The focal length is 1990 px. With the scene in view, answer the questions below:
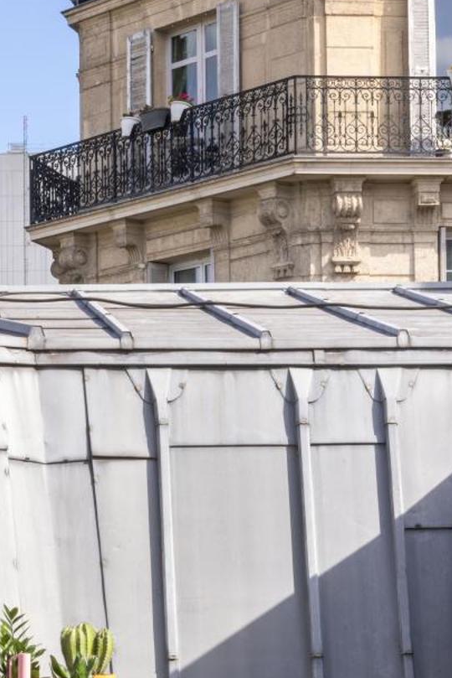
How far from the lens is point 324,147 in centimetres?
2362

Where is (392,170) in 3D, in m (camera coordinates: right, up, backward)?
(1.94, 1.96, -23.63)

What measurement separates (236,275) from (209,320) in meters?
13.0

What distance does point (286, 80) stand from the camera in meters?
23.7

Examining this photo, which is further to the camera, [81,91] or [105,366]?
[81,91]

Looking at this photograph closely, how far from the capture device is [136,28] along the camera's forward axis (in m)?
26.3

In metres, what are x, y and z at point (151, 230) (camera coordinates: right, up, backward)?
(-0.96, 1.40, -25.82)

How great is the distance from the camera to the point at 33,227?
1051 inches

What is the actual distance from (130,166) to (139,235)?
895mm

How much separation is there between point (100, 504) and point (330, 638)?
140cm

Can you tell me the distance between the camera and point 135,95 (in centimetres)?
2619

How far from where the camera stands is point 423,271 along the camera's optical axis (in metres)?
23.8

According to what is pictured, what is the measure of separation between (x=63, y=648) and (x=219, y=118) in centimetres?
1811

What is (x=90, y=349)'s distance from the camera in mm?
10381

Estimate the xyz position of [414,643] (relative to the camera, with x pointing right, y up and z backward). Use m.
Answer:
(1.00, -1.60, -10.52)

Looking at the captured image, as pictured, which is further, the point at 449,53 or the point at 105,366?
the point at 449,53

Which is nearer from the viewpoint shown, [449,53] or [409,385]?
[409,385]

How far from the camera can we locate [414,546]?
34.9ft

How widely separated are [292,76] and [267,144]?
841mm

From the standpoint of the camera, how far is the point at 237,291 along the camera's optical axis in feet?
45.5

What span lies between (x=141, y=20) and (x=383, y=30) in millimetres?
3737
